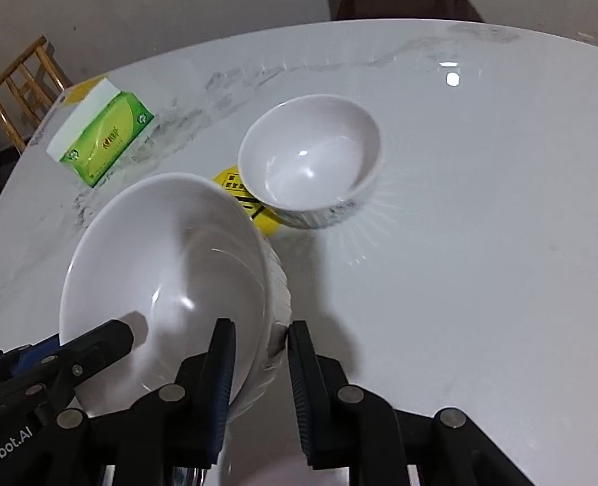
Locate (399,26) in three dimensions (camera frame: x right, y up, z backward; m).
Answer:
(0.150, 0.298, -0.387)

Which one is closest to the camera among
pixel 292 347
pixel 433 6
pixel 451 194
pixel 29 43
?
pixel 292 347

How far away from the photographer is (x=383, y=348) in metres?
0.232

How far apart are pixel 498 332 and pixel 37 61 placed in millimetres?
1676

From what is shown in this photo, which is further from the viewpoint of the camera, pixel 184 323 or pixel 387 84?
pixel 387 84

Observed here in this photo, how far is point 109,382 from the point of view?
0.445ft

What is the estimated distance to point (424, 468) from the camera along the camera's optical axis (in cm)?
6.5

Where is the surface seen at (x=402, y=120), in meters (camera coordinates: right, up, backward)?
(0.106, 0.122, -0.315)

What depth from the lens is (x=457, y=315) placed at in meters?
0.228

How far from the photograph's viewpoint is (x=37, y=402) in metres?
0.073

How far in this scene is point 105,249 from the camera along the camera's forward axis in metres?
0.151

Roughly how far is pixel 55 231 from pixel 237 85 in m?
0.325

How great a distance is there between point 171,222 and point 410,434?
0.462 feet

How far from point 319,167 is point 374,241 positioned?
91mm

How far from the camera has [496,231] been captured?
24.5 centimetres

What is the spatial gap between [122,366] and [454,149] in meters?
0.313

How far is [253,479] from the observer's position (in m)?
0.207

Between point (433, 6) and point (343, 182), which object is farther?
point (433, 6)

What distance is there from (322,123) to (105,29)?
120.7 cm

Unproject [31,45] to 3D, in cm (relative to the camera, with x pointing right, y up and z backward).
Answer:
(-104.7, 80.7, -86.1)

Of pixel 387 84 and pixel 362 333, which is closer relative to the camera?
pixel 362 333

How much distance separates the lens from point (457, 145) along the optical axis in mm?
287

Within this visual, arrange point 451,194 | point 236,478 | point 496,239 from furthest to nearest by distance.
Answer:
point 451,194
point 496,239
point 236,478
